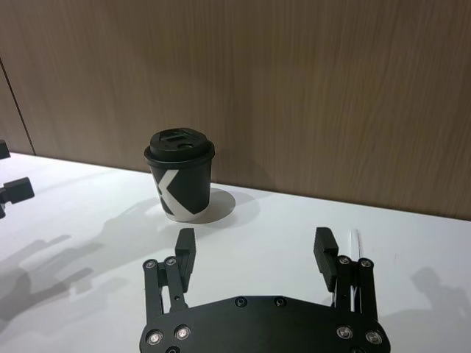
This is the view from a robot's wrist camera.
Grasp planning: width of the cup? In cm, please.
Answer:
Around 7.2 cm
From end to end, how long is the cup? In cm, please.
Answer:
Around 12.3 cm
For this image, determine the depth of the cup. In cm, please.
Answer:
Around 34.3 cm
